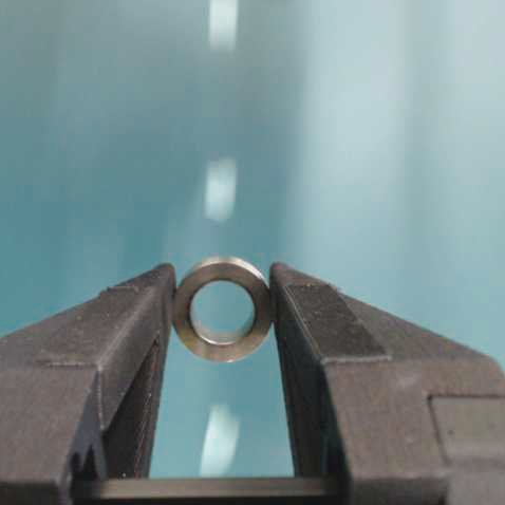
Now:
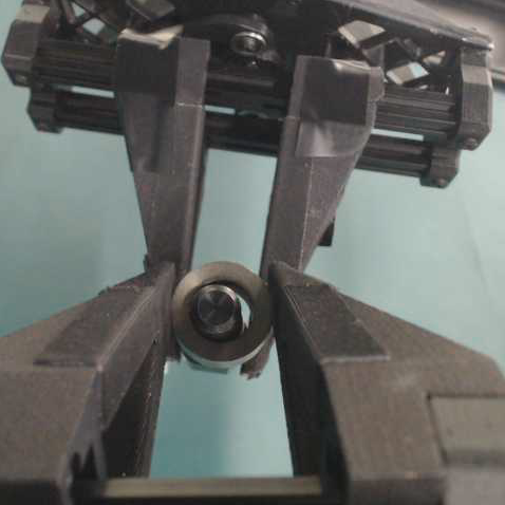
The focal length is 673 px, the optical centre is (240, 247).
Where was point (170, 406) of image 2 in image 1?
[234, 156]
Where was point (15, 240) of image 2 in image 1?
[81, 20]
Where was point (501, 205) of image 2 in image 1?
out of view
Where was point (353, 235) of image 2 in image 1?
out of view
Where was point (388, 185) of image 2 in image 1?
out of view
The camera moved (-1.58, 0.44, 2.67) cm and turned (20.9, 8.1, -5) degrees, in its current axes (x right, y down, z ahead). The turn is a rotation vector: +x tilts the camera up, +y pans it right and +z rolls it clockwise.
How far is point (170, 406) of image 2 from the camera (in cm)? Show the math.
Same point in image 1: (234, 156)
Lens distortion: small
Corrected for the turn = (234, 156) rotated by (-20.9, -8.1, 5) degrees = (133, 401)
Shift in x = 133 - 170 = -37 px
Pixels from centre = 133 - 240 = -107 px
Depth = (focal length * move right - pixels from centre * move ahead) / shift = (673 * (-1.58) - (-107) * 2.67) / (-37) = (-1063.34 - (-285.69)) / (-37) = -777.65 / (-37) = 21.0 cm
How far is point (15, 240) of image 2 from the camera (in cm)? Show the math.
Same point in image 1: (81, 20)
Lens distortion: small
Corrected for the turn = (81, 20) rotated by (-20.9, -8.1, 5) degrees = (-2, 253)
Shift in x = -2 - 15 = -17 px
Pixels from centre = -2 - 240 = -242 px
Depth = (focal length * move right - pixels from centre * move ahead) / shift = (673 * (-1.58) - (-242) * 2.67) / (-17) = (-1063.34 - (-646.14)) / (-17) = -417.2 / (-17) = 24.5 cm
